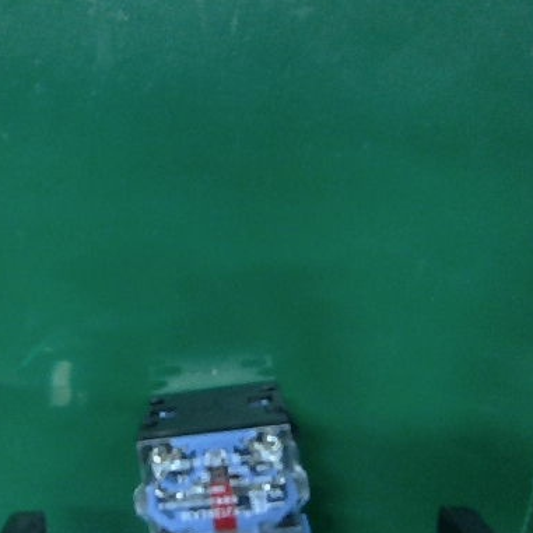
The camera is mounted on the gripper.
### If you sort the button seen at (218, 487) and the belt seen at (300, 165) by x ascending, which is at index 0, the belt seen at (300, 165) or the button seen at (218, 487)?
the button

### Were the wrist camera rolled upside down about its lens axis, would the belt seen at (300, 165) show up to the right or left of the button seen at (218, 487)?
left

